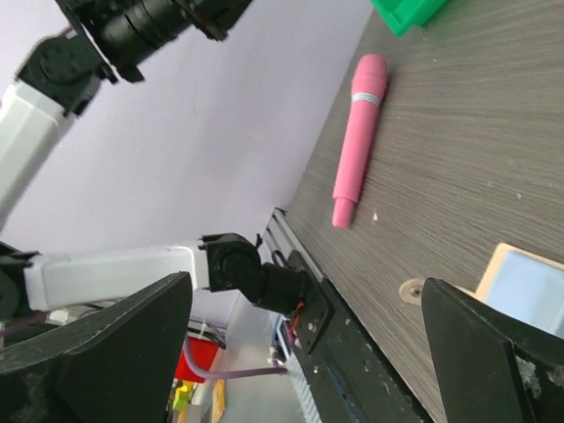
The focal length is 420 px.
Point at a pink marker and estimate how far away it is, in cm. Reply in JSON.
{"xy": [370, 72], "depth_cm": 54.3}
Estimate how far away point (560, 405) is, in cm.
6.6
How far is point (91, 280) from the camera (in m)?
0.468
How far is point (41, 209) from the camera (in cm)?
72.6
